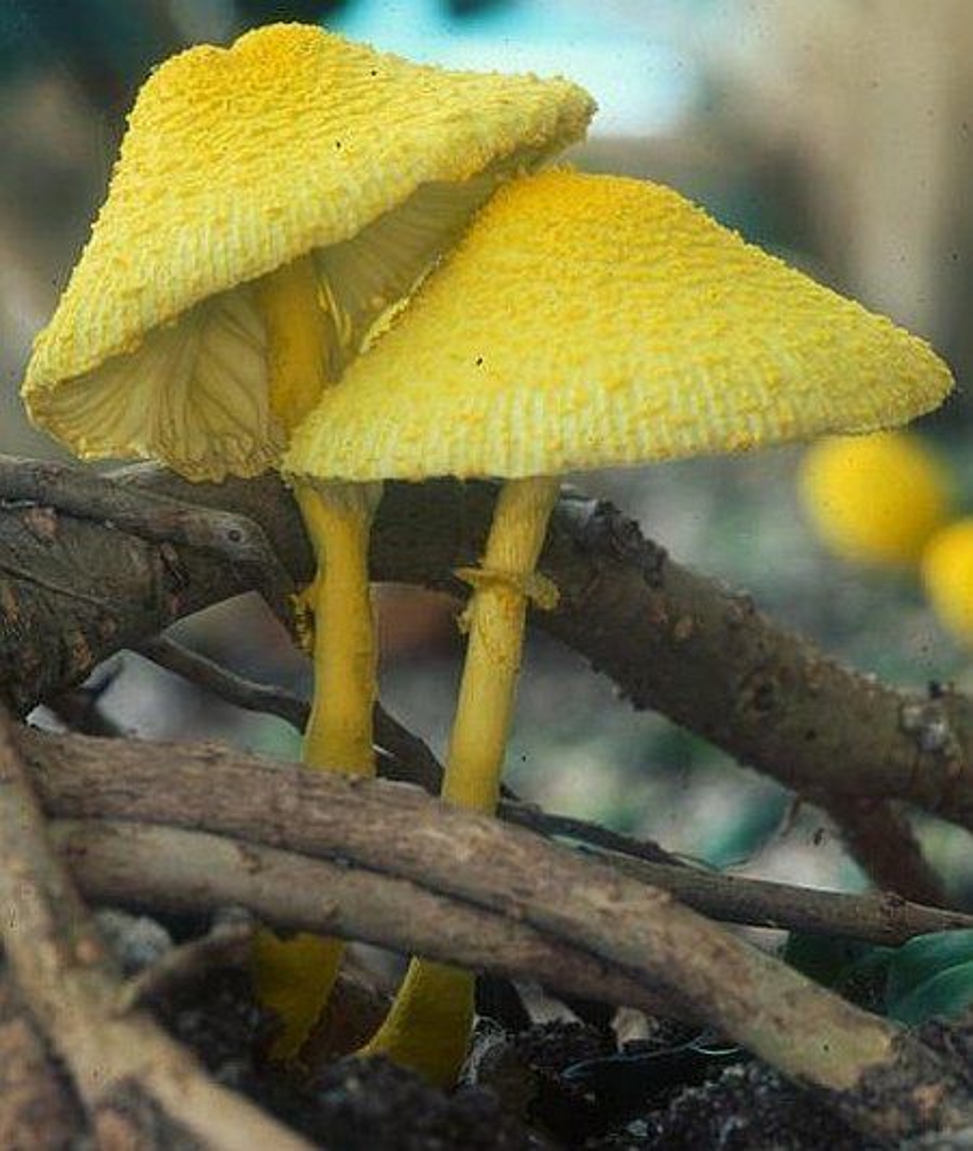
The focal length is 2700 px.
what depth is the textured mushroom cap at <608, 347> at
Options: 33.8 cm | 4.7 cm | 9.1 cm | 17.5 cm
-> 17.5 cm
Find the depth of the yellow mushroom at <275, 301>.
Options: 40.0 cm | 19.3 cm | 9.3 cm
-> 19.3 cm
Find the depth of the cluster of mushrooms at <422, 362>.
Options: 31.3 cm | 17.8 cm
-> 17.8 cm
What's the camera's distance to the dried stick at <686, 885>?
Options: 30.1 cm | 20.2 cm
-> 20.2 cm
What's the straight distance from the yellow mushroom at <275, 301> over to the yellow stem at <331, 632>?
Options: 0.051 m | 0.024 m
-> 0.024 m
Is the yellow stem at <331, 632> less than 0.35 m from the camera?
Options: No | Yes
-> Yes
